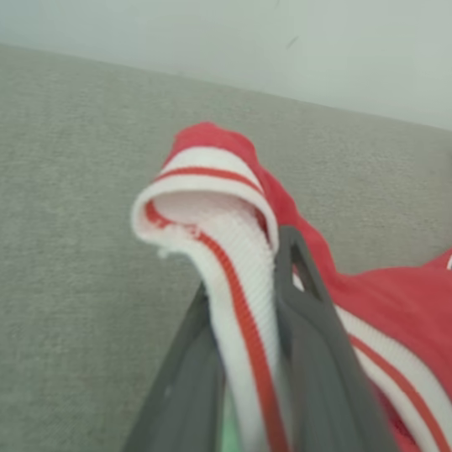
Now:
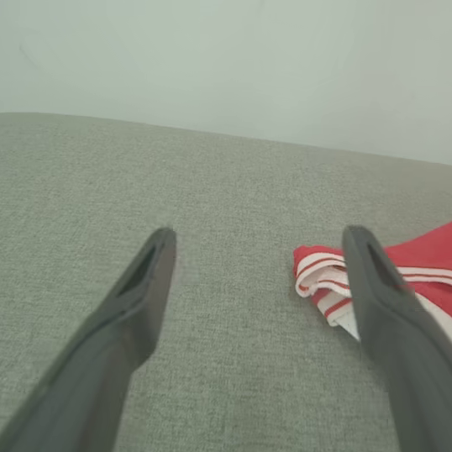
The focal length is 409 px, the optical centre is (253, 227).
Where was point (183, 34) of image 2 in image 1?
out of view
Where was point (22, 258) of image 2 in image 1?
out of view
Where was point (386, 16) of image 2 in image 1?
out of view
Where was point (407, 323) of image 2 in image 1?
on the gripper
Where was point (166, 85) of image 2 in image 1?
out of view
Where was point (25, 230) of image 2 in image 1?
out of view
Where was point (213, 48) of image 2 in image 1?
out of view
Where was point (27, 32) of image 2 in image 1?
out of view
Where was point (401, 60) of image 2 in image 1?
out of view
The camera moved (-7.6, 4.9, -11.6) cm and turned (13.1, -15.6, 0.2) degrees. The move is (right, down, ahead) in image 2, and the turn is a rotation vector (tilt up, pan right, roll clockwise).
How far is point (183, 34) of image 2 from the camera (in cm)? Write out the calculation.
In image 1: out of view, so can't triangulate
Depth ≈ 54.7 cm
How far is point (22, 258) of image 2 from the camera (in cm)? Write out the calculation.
In image 1: out of view, so can't triangulate
Depth ≈ 24.3 cm
